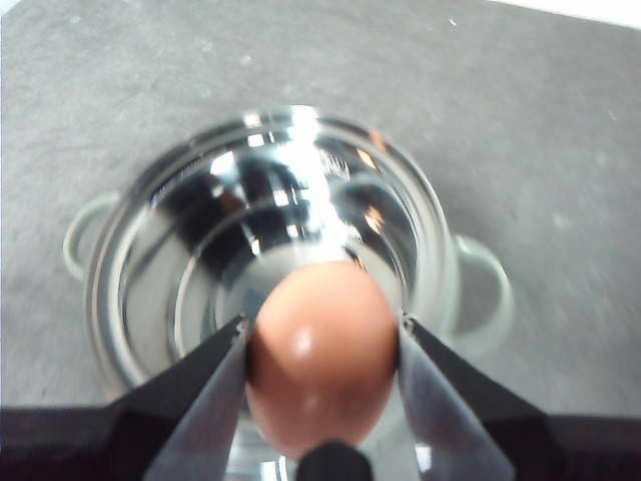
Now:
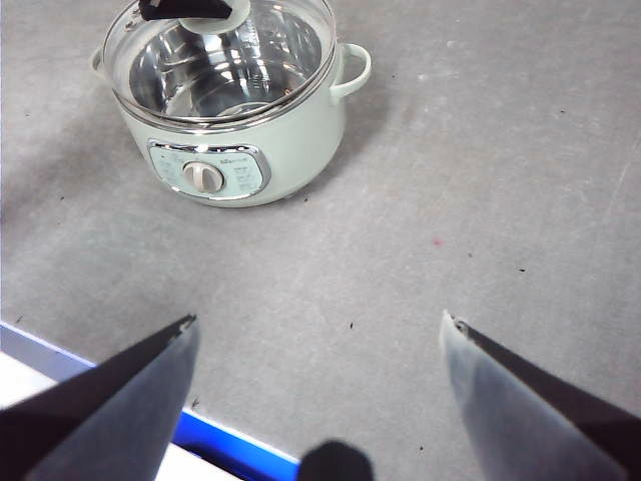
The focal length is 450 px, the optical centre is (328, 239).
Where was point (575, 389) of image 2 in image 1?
on the gripper
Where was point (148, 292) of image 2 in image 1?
out of view
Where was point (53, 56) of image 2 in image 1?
[55, 145]
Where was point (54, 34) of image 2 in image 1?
[60, 109]
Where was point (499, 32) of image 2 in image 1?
out of view
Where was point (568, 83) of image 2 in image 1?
out of view
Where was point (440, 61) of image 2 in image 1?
[591, 189]
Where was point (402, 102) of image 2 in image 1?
[531, 263]
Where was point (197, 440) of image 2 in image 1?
out of view
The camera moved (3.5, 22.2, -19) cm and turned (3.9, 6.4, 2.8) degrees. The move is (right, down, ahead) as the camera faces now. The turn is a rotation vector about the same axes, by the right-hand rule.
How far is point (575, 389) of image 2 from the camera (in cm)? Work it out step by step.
In image 1: it moves with the camera, so can't triangulate
Depth ~ 9.2 cm
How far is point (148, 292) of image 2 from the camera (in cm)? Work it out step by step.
In image 1: out of view, so can't triangulate
Depth ~ 47.9 cm
